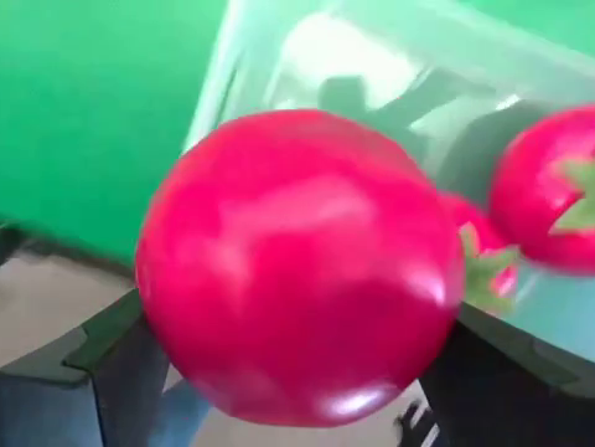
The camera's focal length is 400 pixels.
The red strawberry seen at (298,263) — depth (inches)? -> 2.6 in.
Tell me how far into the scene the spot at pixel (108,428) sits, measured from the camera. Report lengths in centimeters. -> 6.0 cm.
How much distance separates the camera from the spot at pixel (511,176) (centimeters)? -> 17.3 cm.
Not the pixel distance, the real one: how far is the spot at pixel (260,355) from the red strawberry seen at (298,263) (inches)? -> 0.7 in.
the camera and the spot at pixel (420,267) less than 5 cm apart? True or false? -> False.
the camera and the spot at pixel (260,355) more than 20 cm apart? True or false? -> False.
